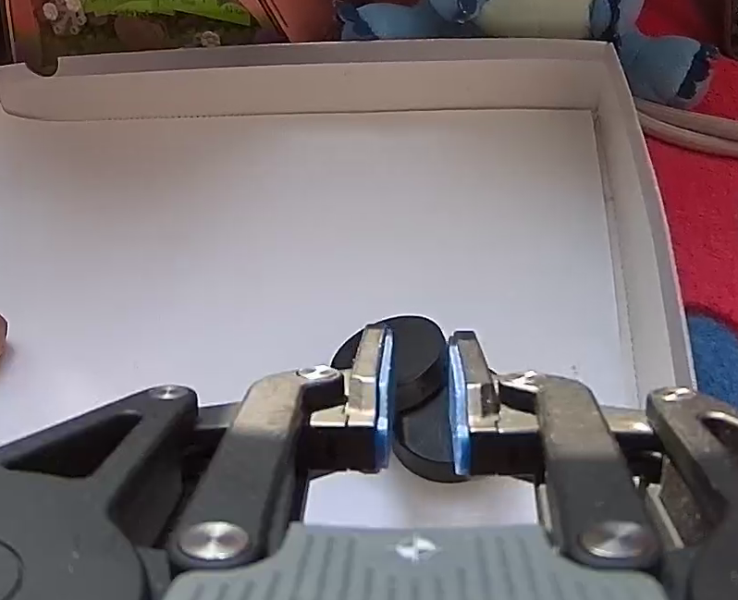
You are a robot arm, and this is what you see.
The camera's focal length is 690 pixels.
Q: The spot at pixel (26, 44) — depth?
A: 31.8 centimetres.
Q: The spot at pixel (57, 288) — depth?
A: 23.6 centimetres.
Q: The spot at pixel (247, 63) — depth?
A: 27.5 centimetres.
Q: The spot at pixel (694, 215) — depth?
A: 22.3 centimetres.
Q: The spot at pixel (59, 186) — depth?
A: 27.5 centimetres.
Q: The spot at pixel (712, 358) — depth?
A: 18.7 centimetres.
